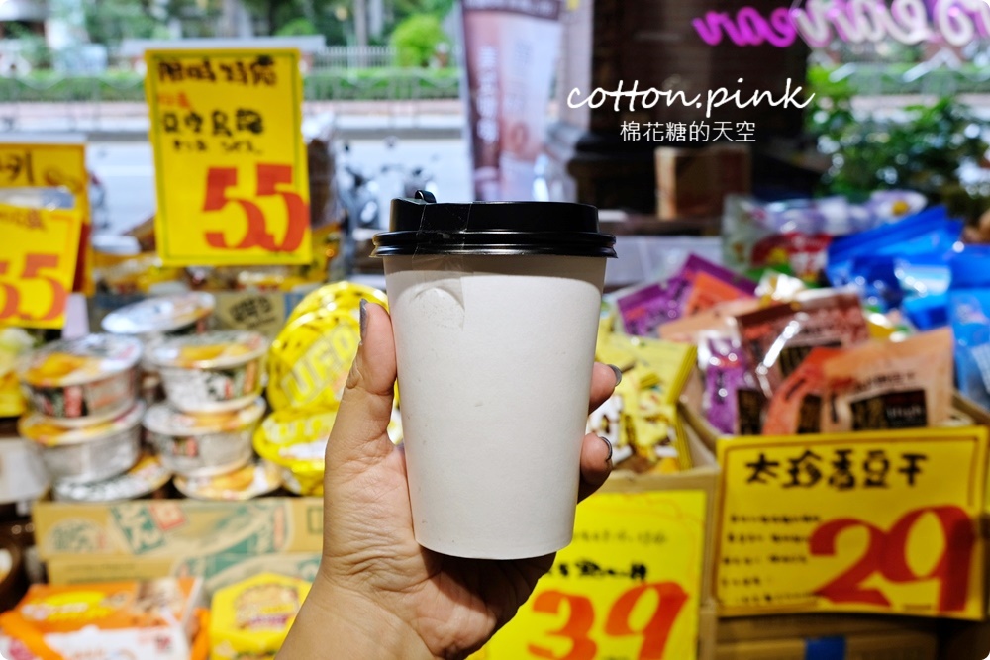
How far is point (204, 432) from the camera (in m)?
0.90
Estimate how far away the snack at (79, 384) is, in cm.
95.7
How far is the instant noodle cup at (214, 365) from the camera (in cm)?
94.3
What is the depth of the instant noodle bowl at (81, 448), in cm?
96.4
